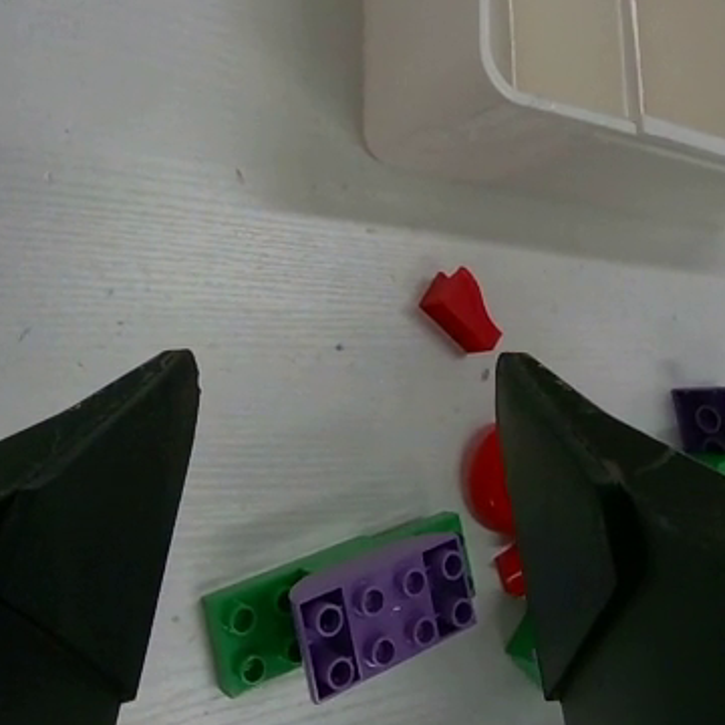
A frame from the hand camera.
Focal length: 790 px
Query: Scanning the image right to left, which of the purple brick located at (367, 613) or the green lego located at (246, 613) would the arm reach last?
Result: the green lego
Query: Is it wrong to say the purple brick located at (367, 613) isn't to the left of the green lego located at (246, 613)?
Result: no
